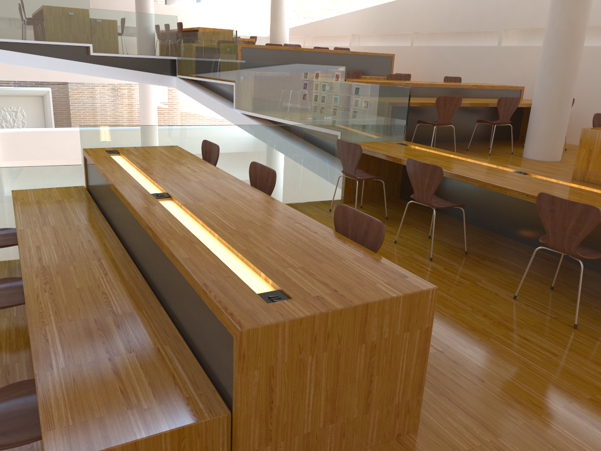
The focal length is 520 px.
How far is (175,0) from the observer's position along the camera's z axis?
1448 cm

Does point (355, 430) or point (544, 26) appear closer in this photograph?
point (355, 430)

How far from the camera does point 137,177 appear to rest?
3353 millimetres

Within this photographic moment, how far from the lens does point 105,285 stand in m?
2.45

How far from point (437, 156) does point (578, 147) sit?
3.72ft

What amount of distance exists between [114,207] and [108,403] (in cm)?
177

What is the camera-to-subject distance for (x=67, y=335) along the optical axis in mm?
2004

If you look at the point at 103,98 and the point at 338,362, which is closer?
the point at 338,362

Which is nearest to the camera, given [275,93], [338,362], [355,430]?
[338,362]

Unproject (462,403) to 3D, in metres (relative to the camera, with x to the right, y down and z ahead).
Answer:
(0.69, 0.75, 2.20)

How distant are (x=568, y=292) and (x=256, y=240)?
2.27 m

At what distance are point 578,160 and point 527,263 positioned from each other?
0.85 m

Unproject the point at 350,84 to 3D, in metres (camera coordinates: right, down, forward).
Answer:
(0.59, -1.65, 6.11)

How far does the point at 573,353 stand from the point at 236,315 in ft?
6.40

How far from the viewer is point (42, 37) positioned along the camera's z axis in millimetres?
9170

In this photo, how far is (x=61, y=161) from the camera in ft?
47.3

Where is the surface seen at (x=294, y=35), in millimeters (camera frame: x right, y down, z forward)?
(-155, -5288, 14495)

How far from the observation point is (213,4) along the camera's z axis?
49.3ft

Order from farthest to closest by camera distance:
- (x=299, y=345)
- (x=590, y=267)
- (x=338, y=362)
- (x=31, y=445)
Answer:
(x=590, y=267)
(x=31, y=445)
(x=338, y=362)
(x=299, y=345)

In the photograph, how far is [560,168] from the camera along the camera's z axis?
566 cm

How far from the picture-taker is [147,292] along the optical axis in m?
2.40

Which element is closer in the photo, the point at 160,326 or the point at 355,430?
the point at 355,430

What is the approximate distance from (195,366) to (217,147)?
2438 millimetres
